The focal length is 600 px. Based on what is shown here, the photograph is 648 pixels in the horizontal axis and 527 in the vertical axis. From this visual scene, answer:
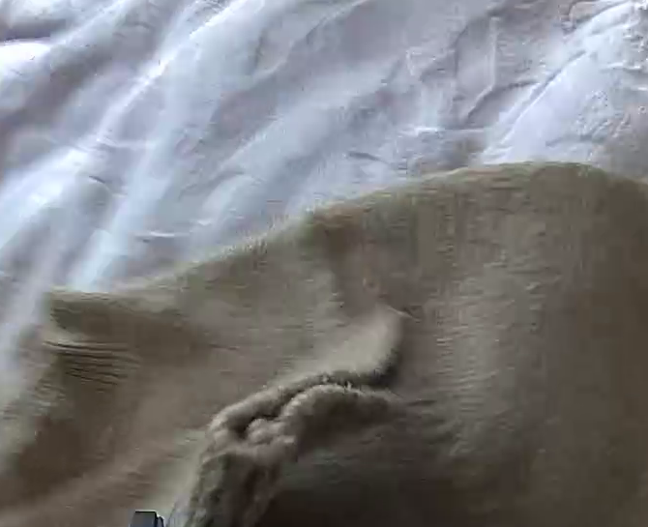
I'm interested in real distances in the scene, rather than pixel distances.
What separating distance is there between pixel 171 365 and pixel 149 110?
0.391ft

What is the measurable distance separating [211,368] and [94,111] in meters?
0.163

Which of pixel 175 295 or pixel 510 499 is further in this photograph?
pixel 175 295

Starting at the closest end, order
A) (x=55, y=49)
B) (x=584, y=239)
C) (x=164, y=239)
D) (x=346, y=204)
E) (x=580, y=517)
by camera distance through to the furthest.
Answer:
(x=580, y=517) < (x=584, y=239) < (x=346, y=204) < (x=164, y=239) < (x=55, y=49)

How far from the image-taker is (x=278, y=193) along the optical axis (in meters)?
0.188

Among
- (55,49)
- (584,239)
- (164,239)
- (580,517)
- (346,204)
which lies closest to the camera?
(580,517)

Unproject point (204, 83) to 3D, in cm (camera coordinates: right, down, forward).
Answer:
(-4.4, -7.3, 22.7)

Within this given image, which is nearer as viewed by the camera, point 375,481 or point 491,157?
point 375,481

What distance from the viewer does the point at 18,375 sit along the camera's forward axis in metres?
0.204

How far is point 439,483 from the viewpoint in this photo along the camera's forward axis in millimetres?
121

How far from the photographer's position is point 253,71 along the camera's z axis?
0.217 metres

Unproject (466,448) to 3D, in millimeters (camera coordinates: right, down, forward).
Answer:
(32, 38, 122)

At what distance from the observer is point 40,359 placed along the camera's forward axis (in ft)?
0.642

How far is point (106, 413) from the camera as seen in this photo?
17.6cm

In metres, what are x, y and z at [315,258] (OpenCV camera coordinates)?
(-0.002, -0.001, 0.163)

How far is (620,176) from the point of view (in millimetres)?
136

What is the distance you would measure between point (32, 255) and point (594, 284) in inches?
8.72

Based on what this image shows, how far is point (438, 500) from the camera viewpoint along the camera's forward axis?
4.72 inches

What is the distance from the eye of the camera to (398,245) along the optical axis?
15.2 centimetres

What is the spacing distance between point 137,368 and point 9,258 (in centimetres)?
12.1

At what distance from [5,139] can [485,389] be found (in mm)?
331

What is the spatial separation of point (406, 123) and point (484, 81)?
28 mm
